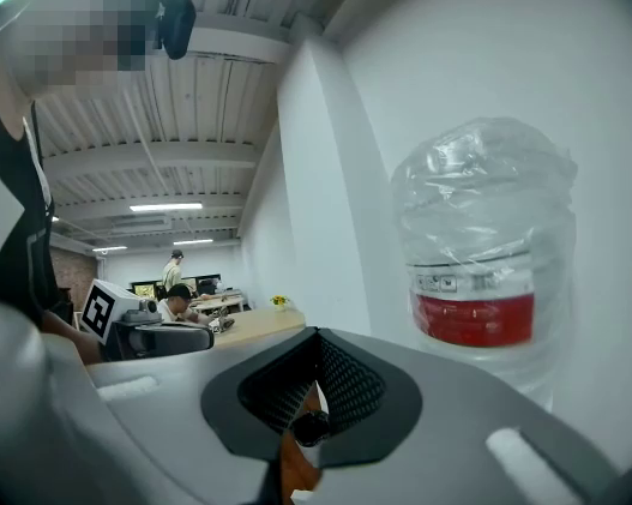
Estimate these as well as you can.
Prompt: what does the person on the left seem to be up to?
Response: operating hand-held gripper gear

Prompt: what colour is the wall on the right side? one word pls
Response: White

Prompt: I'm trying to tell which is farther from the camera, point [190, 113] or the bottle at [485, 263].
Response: point [190, 113]

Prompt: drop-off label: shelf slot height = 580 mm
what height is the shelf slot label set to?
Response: The shelf slot height is set to 580 mm.

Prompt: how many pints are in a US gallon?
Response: There are 8 pints in a US gallon.

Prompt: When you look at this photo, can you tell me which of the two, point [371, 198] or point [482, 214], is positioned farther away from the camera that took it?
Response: point [371, 198]

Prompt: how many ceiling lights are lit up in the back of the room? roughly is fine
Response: about three

